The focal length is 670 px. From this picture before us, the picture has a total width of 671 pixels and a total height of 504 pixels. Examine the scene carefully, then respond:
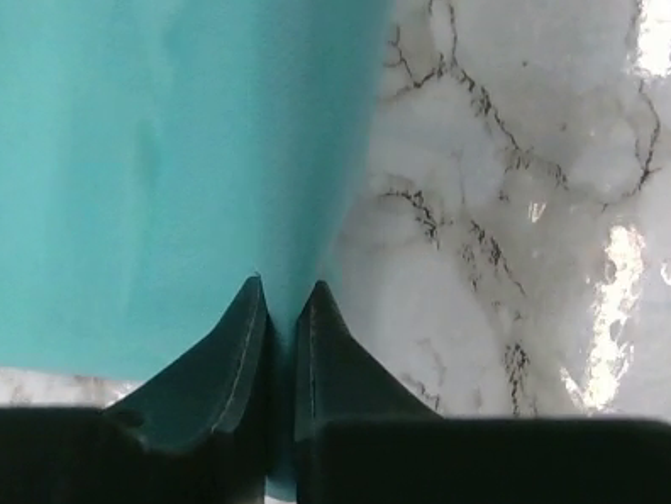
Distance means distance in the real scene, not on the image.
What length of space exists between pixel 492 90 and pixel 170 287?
105mm

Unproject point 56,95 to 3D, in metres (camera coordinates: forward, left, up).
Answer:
(0.188, 0.081, 0.045)

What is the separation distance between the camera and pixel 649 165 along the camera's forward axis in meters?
0.176

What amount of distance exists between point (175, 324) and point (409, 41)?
104 millimetres

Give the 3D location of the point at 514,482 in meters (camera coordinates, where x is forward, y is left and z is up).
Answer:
(0.032, -0.008, -0.011)

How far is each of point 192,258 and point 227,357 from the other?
9.1cm

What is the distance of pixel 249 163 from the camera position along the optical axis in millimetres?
173

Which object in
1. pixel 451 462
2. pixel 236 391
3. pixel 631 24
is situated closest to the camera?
pixel 451 462

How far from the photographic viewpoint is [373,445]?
0.033 m

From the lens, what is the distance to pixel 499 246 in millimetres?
184

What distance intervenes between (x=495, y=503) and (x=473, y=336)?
160mm

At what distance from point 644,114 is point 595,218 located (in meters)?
0.030

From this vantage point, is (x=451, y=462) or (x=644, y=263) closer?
(x=451, y=462)

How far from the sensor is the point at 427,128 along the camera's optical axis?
18.2cm

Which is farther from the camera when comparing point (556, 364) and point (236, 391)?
point (556, 364)

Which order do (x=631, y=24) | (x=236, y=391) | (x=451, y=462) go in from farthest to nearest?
(x=631, y=24), (x=236, y=391), (x=451, y=462)

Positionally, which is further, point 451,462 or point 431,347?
point 431,347

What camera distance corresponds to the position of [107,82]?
186 millimetres

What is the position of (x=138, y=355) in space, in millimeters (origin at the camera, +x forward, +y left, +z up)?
(198, 59, -31)

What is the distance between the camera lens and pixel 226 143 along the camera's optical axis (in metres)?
0.175

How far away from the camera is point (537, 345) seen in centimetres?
18.6

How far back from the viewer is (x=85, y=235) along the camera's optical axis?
194 millimetres

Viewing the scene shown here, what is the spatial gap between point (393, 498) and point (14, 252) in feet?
0.638
